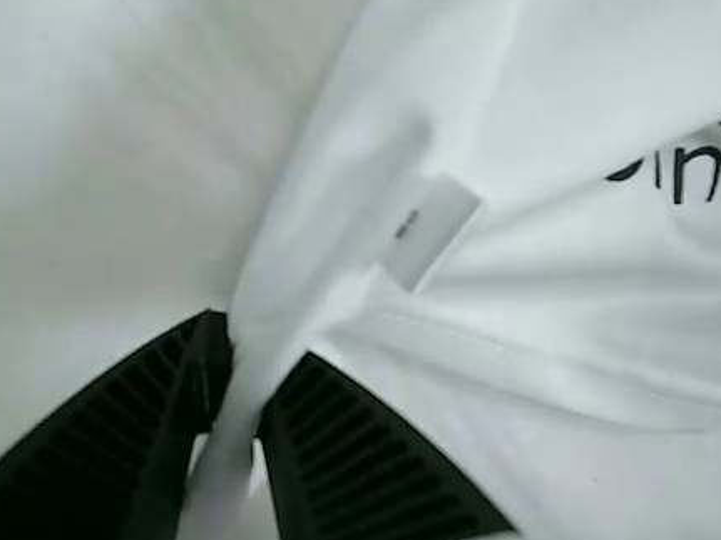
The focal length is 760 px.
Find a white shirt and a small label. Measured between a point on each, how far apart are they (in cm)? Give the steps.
White shirt: pixel (576, 29), depth ≈ 15.3 cm
Small label: pixel (430, 231), depth ≈ 15.3 cm
Gap in the image plane ≈ 5.0 cm
Depth gap = 15.3 - 15.3 = 0.0 cm
Total distance = √(gap in the image plane² + depth gap²) = √(5.0² + 0.0²) = 5.0 cm
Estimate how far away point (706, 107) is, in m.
0.156
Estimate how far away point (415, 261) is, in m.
0.154
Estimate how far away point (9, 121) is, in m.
0.168
